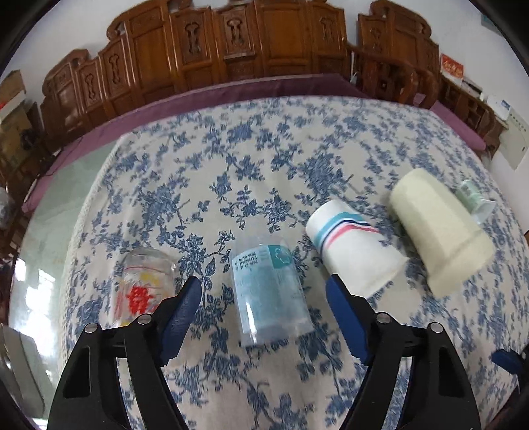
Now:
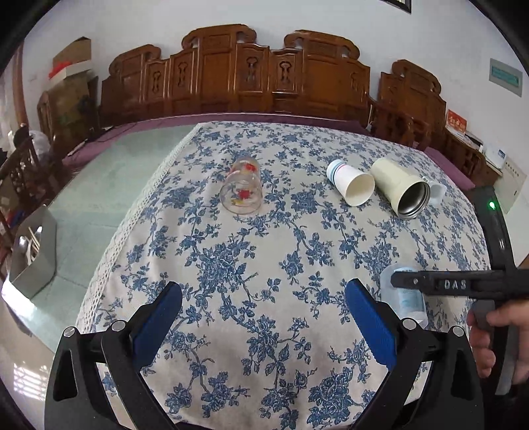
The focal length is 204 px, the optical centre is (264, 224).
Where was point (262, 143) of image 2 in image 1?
[193, 159]
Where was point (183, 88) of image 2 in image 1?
[120, 82]
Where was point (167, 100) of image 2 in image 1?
[106, 102]
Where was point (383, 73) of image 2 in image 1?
[360, 15]
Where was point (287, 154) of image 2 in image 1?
[232, 180]
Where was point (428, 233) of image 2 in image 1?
[470, 301]
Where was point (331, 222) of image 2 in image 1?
[317, 360]
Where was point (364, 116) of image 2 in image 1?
[345, 67]
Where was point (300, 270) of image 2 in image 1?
out of view
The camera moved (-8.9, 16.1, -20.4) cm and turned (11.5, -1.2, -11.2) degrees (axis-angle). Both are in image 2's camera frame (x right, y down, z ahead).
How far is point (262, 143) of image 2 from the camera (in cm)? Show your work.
Same point in image 1: (193, 159)
Lens distortion: too large to triangulate
Depth by eye ≈ 53.5 cm
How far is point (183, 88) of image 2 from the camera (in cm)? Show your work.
Same point in image 1: (120, 82)
Lens distortion: too large to triangulate
Depth by eye ≈ 110.2 cm
